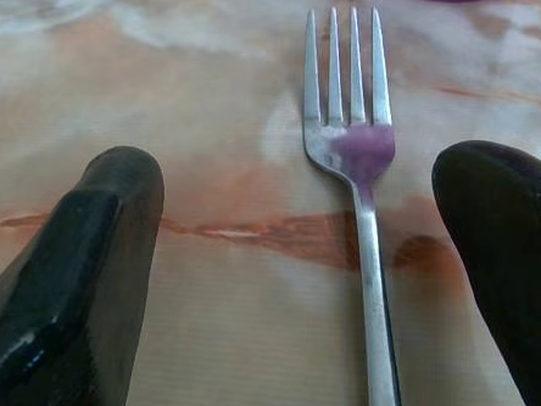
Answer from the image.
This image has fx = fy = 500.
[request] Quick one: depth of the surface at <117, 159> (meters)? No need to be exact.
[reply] 0.09 meters
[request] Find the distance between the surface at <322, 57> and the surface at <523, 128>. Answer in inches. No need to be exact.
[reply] 2 inches
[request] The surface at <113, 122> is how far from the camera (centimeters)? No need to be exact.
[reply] 13 centimeters
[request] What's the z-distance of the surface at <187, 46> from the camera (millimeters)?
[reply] 147 millimeters
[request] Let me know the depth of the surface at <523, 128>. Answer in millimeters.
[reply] 127 millimeters
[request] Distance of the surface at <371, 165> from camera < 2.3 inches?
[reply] no
